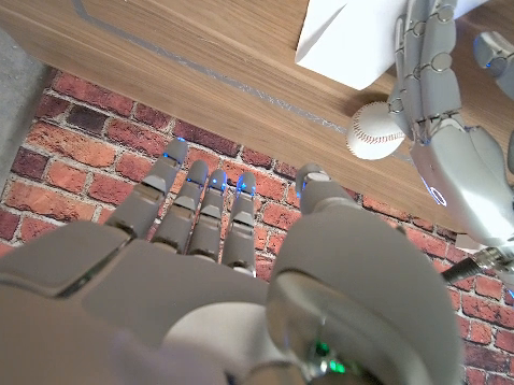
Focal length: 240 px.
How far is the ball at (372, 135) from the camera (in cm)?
31.2
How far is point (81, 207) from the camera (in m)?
0.574
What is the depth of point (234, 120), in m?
0.533
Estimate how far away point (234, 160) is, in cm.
65.7
